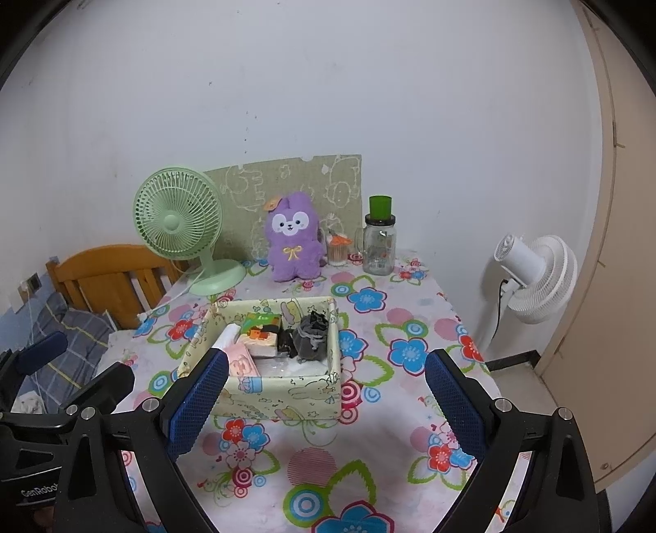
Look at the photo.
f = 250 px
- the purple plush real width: 123 millimetres.
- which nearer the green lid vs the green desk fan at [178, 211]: The green desk fan.
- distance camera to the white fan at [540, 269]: 529 millimetres.
